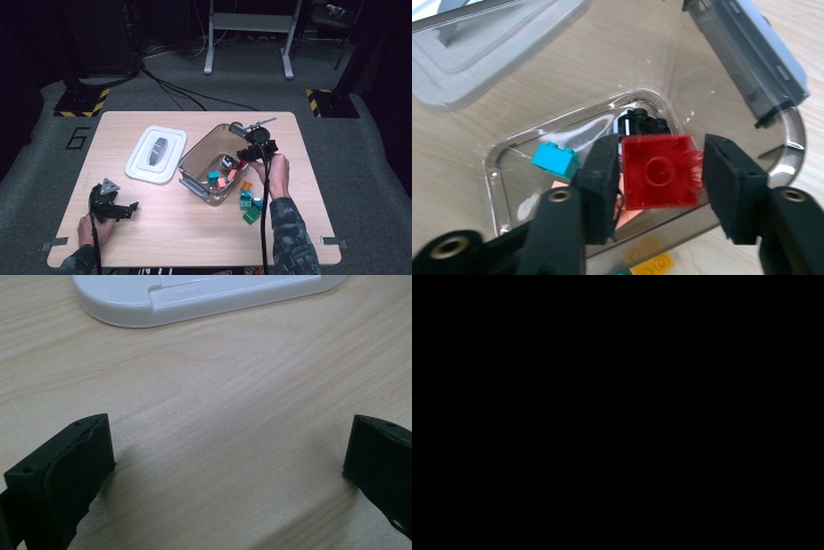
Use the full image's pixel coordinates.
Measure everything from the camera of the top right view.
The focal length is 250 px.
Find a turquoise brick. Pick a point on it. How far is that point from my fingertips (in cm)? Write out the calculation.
Where the fingertips would meet: pixel (660, 152), depth: about 11.2 cm
Turquoise brick: pixel (554, 159), depth: about 21.1 cm
Ahead = object depth - fingertip depth = 21.1 - 11.2 = 9.9 cm
Right of the fingertips: about -8.2 cm
Down from the fingertips: about 1.3 cm
Total distance = sqrt(ahead^2 + right^2 + down^2) = sqrt(9.9^2 + (-8.2)^2 + 1.3^2) = 12.9 cm
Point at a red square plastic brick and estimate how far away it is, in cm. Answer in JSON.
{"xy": [658, 172], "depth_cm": 9.6}
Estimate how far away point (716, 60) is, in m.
0.156
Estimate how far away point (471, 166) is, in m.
0.247
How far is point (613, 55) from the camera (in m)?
0.291
